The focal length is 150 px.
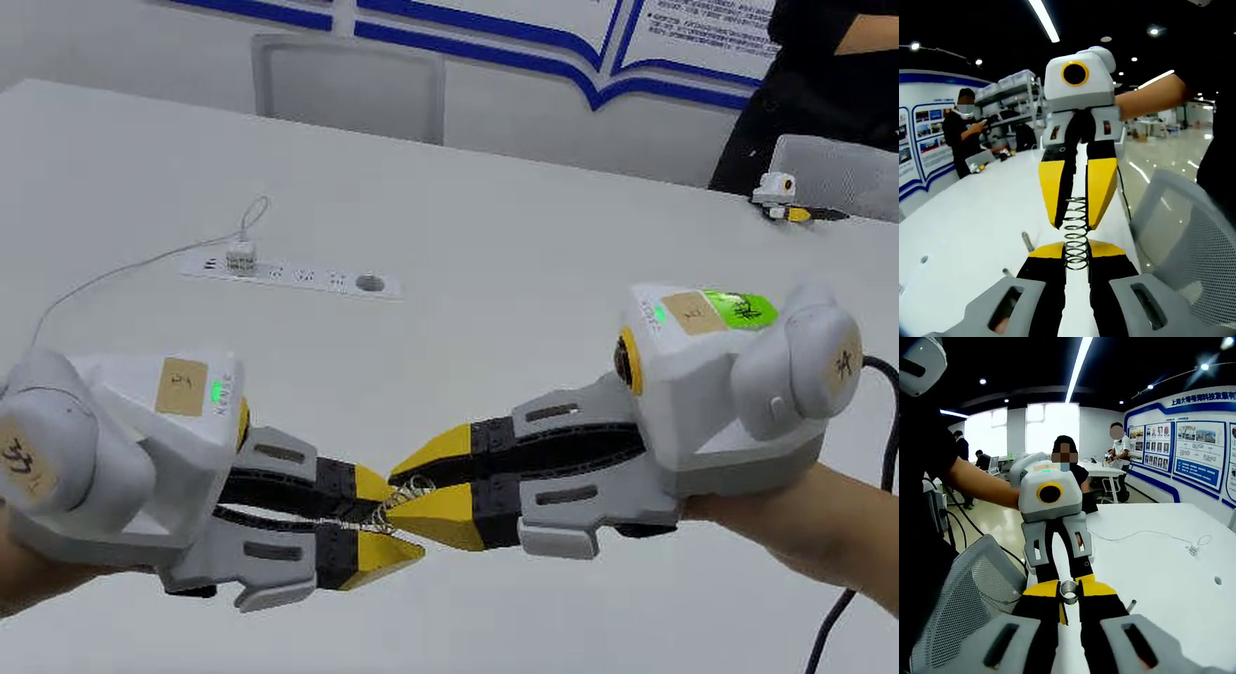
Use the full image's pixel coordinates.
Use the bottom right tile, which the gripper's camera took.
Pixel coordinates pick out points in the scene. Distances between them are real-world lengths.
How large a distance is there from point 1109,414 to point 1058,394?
1751mm

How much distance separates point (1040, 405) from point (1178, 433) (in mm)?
3937

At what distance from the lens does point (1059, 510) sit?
0.583 ft

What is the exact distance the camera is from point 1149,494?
10.732 feet

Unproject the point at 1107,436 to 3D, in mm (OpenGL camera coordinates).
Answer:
(1292, 2229, -4314)

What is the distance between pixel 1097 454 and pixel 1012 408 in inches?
126.71

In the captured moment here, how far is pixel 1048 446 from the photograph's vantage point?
436.6 centimetres

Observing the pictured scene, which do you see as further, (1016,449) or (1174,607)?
(1016,449)

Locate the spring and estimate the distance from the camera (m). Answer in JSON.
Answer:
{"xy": [1069, 591], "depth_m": 0.105}

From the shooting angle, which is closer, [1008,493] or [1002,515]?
[1008,493]

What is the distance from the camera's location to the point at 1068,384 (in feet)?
8.45

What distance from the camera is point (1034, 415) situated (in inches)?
156.80

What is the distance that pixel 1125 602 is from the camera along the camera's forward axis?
10.92 inches

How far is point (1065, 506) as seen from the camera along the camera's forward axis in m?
0.17

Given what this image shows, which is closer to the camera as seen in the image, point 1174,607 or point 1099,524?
point 1174,607

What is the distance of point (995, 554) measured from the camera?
29.9 cm

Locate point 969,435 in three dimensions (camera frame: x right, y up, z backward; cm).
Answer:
(-342.9, 245.5, -388.6)

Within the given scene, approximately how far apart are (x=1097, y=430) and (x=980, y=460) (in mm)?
3560
